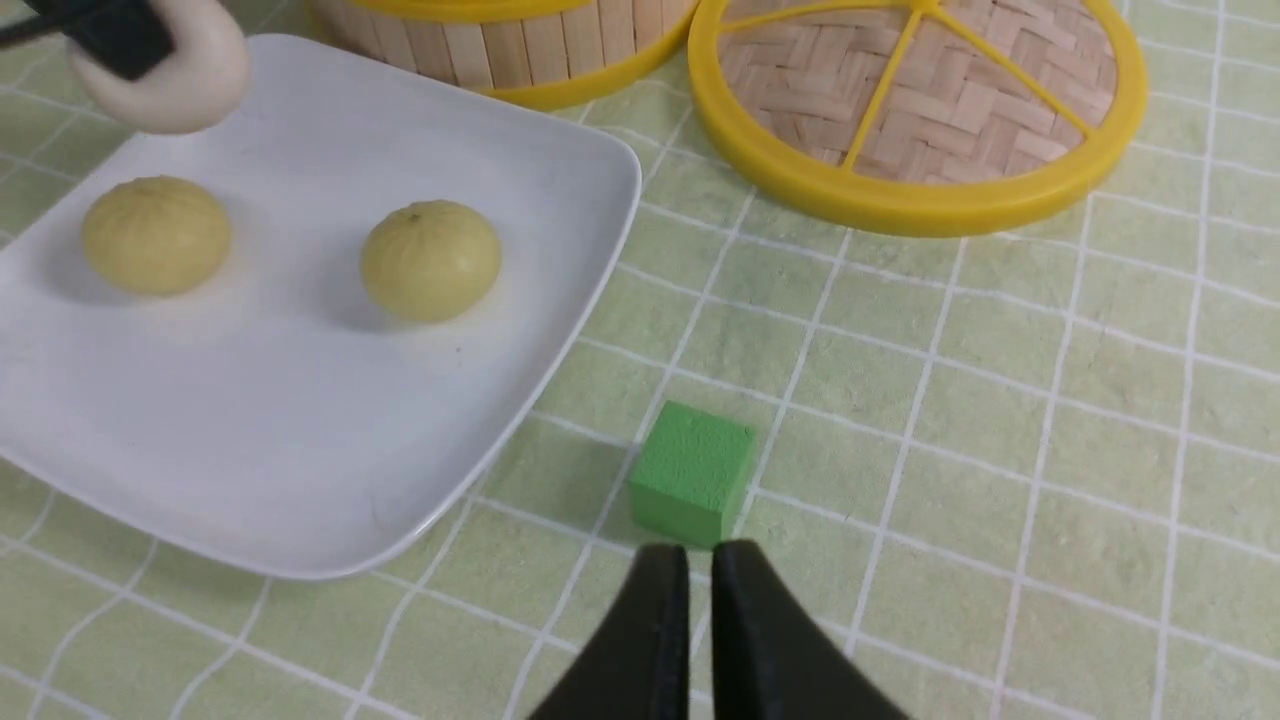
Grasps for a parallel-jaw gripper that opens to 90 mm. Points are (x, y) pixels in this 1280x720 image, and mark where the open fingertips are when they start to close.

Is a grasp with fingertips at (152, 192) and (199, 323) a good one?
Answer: Yes

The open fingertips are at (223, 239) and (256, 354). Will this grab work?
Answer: No

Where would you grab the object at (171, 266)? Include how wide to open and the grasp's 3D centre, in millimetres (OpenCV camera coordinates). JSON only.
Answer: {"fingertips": [[64, 299], [271, 213]], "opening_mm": 87, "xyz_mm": [-205, -51, 382]}

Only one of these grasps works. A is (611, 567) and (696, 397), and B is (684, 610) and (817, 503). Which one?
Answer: A

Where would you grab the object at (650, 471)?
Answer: [[620, 465], [766, 517]]

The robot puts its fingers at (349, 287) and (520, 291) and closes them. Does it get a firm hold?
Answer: Yes

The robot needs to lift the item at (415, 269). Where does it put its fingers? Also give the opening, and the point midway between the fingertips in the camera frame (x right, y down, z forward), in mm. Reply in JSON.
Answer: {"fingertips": [[344, 308], [528, 249]], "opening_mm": 77, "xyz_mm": [-90, -40, 372]}

